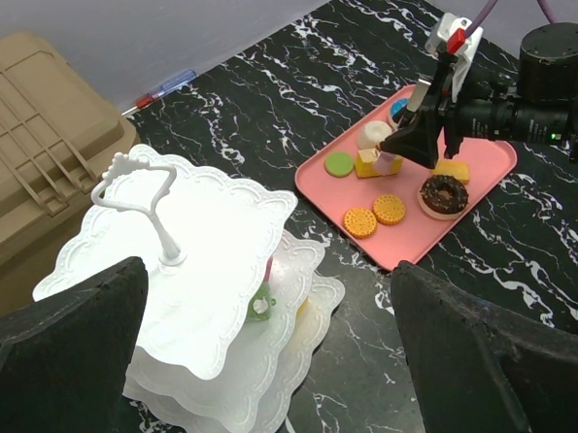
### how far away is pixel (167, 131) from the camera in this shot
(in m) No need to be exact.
The camera is 0.69 metres from pixel (167, 131).

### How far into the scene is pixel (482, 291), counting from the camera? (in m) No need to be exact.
Approximately 0.57 metres.

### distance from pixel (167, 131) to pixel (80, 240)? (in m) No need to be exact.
Close to 0.41 metres.

